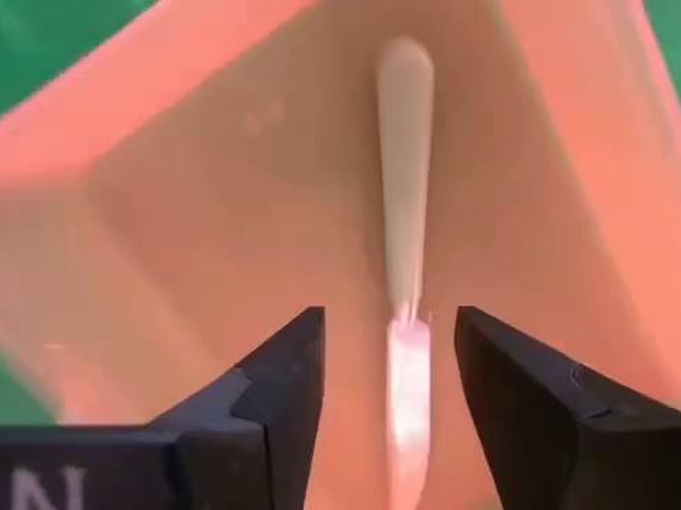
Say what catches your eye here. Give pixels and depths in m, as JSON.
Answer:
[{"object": "cream-white utensil", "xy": [402, 169], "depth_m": 0.177}]

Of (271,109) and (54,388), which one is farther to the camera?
(54,388)

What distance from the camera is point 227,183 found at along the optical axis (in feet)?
0.61

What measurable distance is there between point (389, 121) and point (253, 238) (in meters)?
0.07

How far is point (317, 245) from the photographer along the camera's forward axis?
19.3 centimetres

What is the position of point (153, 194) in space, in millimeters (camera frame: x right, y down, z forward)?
(-75, -24, 190)

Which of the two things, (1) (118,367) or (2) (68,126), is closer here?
(2) (68,126)

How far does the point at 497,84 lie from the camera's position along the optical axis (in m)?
0.17

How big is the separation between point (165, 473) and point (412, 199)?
156 millimetres

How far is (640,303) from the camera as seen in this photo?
19.5 centimetres

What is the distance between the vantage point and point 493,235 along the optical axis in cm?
19.0

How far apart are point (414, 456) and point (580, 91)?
6.98 inches

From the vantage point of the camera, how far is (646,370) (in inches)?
8.01

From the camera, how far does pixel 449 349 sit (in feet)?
0.68

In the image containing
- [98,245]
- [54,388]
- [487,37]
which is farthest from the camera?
[54,388]

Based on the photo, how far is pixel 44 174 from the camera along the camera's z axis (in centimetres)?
18.9

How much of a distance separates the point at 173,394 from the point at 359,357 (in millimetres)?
87

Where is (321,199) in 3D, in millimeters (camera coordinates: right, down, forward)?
(-7, -22, 187)
